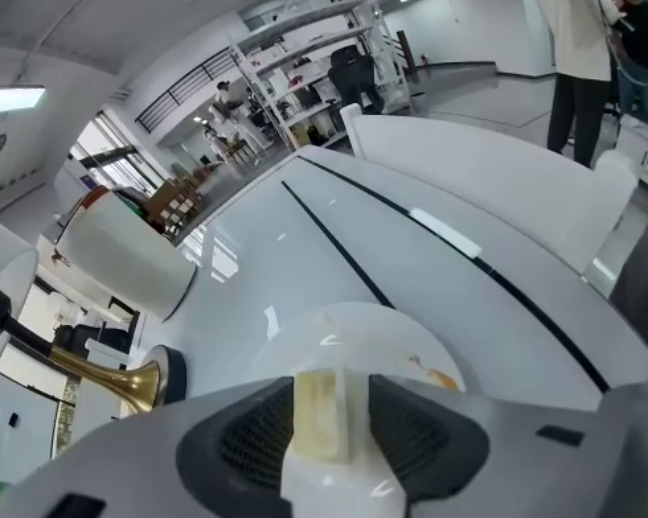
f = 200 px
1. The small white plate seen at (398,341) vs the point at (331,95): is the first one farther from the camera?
no
